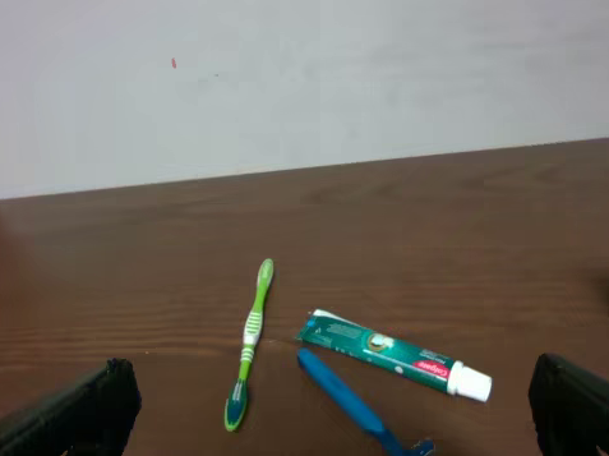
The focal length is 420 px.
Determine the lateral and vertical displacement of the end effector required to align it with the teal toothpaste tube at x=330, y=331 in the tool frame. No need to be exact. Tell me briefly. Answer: Move 1 cm to the right and 14 cm down.
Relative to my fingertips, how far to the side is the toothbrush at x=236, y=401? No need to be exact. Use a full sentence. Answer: The lateral shift required before the jaws line up with the toothbrush at x=236, y=401 is 6 cm to the left.
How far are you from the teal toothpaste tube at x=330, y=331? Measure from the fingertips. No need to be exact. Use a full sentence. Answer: The teal toothpaste tube at x=330, y=331 is located 22 cm from the end effector's fingertips.
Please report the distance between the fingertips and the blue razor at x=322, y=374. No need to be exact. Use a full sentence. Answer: From the end effector fingertips to the blue razor at x=322, y=374 it is 20 cm.
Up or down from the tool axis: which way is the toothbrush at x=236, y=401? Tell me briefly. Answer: It's down in the gripper's frame.
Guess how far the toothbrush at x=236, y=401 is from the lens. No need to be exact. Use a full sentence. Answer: The distance from the camera to the toothbrush at x=236, y=401 is 27 cm.
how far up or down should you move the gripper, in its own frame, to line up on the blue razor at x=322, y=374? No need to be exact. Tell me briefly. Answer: You'd move 14 cm down.
